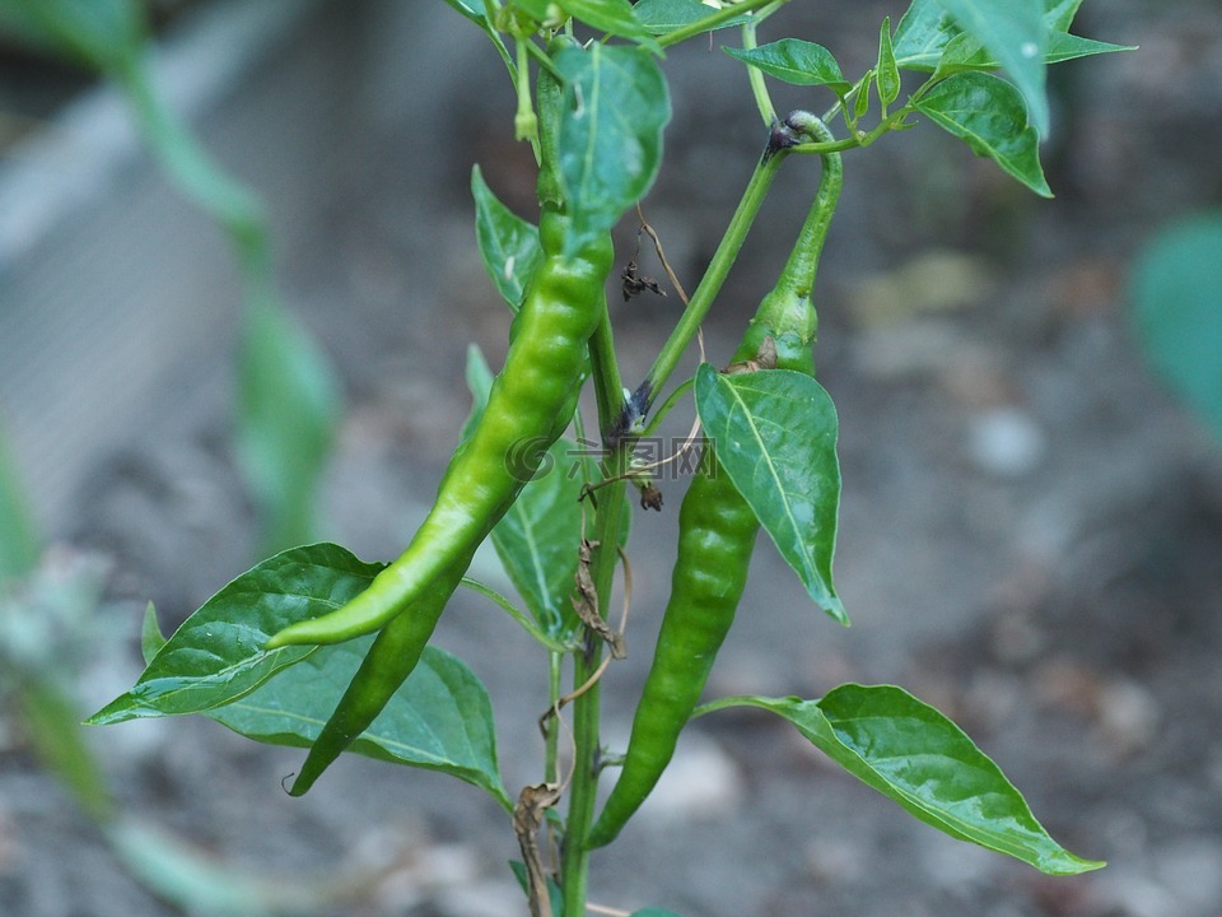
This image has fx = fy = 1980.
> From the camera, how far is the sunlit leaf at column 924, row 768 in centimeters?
I'd estimate 32.1 cm.
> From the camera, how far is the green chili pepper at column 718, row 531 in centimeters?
I'd estimate 32.4 cm.
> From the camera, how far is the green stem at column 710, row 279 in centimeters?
I'd estimate 30.8 cm.
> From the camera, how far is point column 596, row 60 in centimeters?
I'd estimate 27.2 cm.
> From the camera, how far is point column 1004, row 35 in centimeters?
I'd estimate 26.1 cm.
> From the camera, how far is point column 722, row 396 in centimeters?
I'd estimate 30.2 cm.
